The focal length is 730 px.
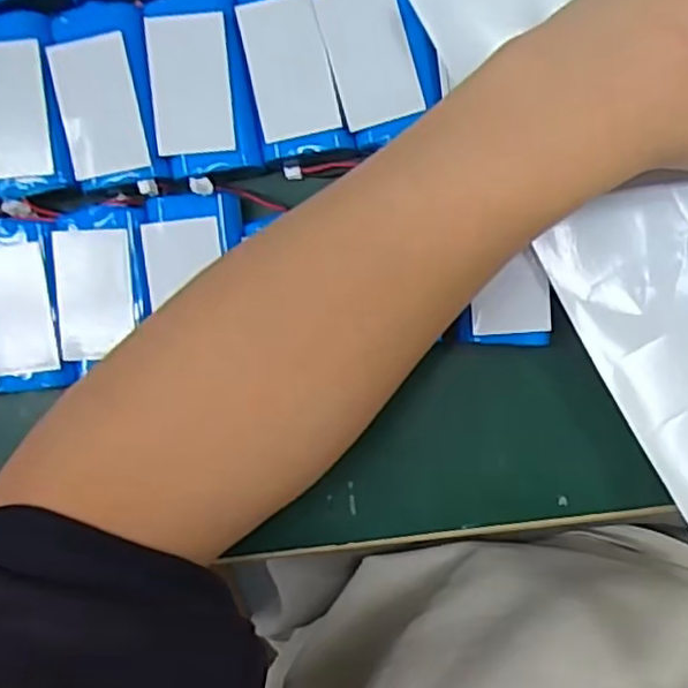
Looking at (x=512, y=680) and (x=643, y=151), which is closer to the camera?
(x=643, y=151)

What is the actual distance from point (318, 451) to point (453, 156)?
0.112 metres

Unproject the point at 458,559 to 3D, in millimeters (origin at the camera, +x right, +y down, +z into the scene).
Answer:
(64, 121, 398)

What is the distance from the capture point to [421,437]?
12.40 inches

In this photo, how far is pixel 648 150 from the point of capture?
0.712ft

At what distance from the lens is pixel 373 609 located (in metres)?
0.387

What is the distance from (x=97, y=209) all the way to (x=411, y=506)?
175 millimetres

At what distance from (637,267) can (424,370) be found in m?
0.099

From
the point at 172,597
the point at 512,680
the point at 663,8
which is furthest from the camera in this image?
the point at 512,680

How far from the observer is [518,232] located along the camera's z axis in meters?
0.226

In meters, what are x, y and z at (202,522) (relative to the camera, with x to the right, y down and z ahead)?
(-0.048, 0.063, 0.264)

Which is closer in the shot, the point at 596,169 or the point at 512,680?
the point at 596,169

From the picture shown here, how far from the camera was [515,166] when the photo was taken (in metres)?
0.217

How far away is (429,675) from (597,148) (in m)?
0.217

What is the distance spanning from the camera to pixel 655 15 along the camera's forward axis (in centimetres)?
21.0

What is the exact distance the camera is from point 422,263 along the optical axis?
0.224 metres

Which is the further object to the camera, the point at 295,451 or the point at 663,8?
the point at 295,451

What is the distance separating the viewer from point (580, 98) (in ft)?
0.698

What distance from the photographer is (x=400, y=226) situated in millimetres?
224

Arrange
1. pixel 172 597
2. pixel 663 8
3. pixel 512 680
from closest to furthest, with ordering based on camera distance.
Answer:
1. pixel 663 8
2. pixel 172 597
3. pixel 512 680

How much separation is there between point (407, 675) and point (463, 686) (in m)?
0.025

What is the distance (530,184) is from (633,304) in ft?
0.251

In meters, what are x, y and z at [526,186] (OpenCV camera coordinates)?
(0.056, -0.048, 0.220)
